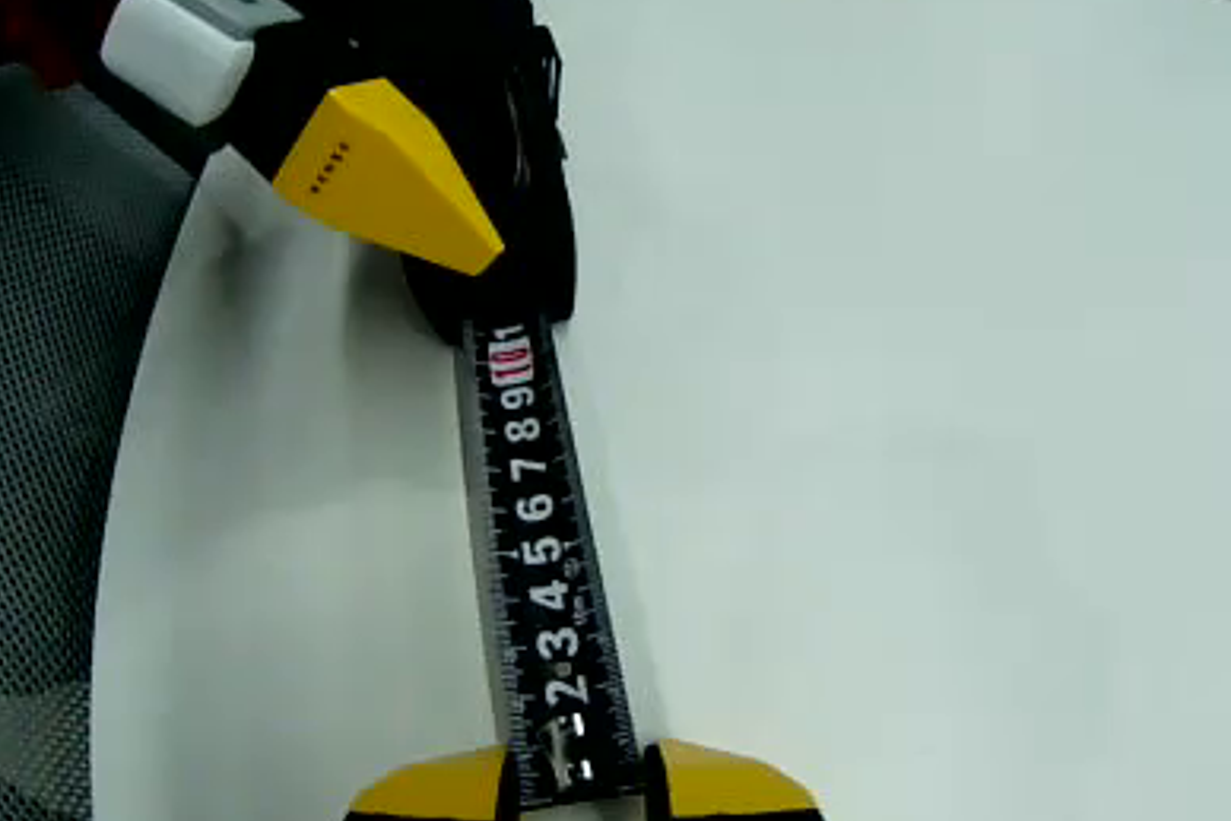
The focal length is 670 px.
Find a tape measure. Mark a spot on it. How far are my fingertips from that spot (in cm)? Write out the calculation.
Where the fingertips would meet: at (607, 739), depth ≈ 12.5 cm
Tape measure: at (572, 743), depth ≈ 11.1 cm
Ahead = object depth - fingertip depth = 11.1 - 12.5 = -1.4 cm
Right of the fingertips ≈ -0.7 cm
Down from the fingertips ≈ -0.6 cm
Straight-line distance = √(ahead² + right² + down²) = √((-1.4)² + (-0.7)² + (-0.6)²) = 1.7 cm
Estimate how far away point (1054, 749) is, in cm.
11.1
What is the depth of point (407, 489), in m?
0.160
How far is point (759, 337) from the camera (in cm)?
17.3
